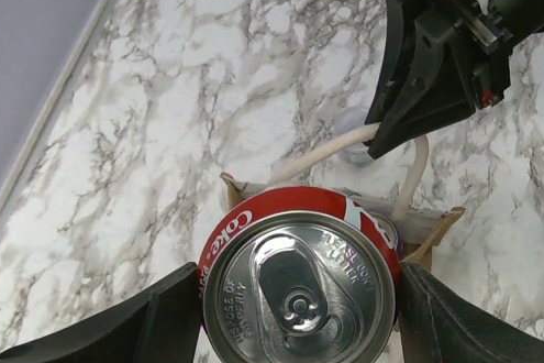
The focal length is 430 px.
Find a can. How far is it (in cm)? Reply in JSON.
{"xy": [299, 267], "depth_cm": 11.9}
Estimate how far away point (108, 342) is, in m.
0.084
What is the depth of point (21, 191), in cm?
58.8
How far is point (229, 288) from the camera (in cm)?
12.1
